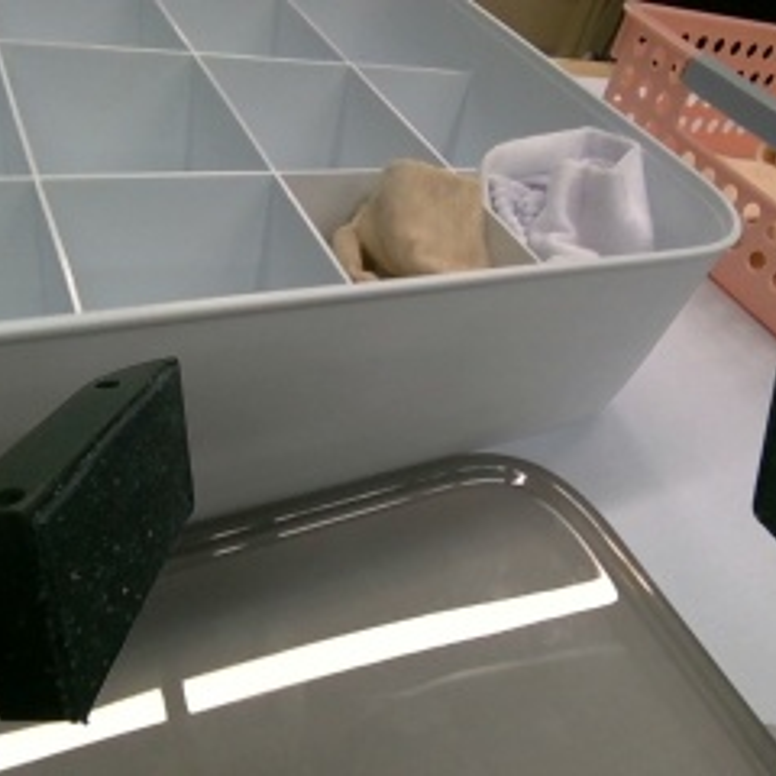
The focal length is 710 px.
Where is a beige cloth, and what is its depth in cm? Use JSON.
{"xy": [412, 234], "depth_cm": 19.9}
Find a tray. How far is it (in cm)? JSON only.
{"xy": [40, 185], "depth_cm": 16.7}
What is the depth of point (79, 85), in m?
0.233
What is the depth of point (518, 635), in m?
0.175
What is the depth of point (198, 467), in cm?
15.5
